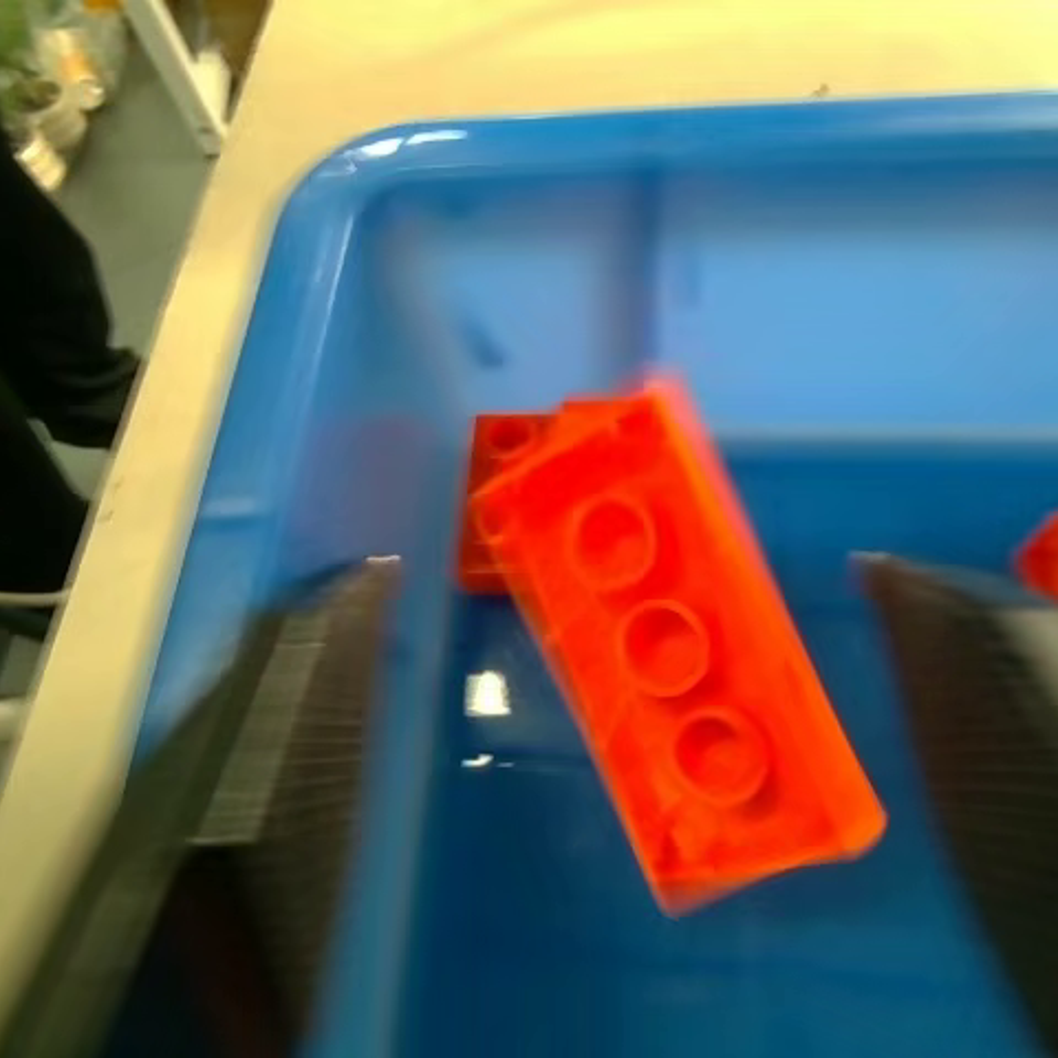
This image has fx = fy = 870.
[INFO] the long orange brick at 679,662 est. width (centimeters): 3.1
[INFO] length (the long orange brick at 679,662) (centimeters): 6.9
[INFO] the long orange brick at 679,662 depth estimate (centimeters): 11.4
